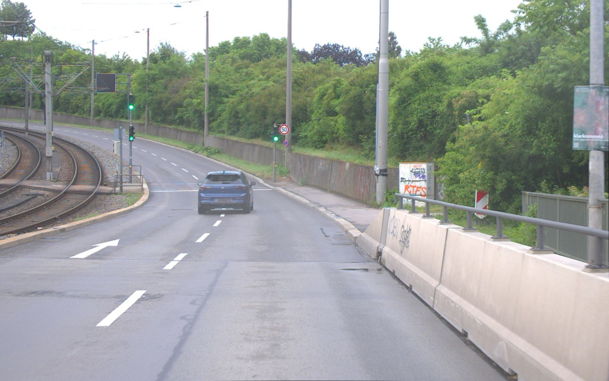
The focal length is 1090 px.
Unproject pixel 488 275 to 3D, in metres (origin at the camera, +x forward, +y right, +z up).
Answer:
(9.76, 1.67, -0.79)

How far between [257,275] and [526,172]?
405 inches

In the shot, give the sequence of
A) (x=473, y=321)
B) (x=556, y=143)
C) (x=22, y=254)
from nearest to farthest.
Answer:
(x=473, y=321)
(x=22, y=254)
(x=556, y=143)

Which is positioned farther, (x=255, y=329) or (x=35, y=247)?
(x=35, y=247)

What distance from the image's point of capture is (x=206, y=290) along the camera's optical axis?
1366 cm

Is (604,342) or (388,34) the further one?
(388,34)

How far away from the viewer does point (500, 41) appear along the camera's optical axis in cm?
4241

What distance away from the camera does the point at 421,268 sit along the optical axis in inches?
555

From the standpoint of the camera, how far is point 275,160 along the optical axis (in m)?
72.4

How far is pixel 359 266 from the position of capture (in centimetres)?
1699

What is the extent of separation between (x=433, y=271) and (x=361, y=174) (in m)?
32.1

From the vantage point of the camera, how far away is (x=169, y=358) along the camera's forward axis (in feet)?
28.9

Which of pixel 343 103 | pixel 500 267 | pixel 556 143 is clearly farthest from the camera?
pixel 343 103

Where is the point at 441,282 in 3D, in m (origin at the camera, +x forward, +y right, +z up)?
(12.28, 1.57, -1.08)

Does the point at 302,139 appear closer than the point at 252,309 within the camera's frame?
No

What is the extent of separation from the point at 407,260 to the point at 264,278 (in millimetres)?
2047

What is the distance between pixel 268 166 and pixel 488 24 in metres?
27.7

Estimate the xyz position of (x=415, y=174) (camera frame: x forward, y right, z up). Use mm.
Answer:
(37161, 3854, 414)

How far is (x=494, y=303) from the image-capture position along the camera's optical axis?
9340 mm

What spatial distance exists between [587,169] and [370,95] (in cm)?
2414

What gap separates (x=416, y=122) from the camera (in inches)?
1595

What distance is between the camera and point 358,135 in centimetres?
5408

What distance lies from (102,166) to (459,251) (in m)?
62.1
